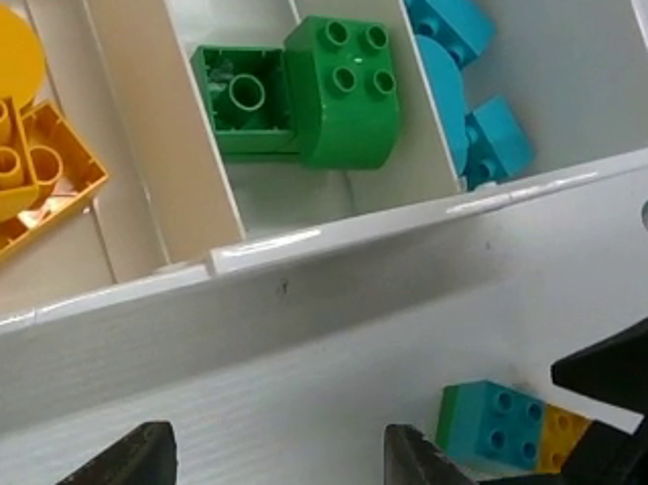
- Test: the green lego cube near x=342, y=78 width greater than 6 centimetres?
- No
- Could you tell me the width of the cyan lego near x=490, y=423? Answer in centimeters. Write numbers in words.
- Four centimetres
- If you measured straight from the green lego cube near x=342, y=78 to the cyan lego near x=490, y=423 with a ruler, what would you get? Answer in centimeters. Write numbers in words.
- Fourteen centimetres
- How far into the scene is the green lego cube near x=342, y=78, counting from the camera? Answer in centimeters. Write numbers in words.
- Twenty-seven centimetres
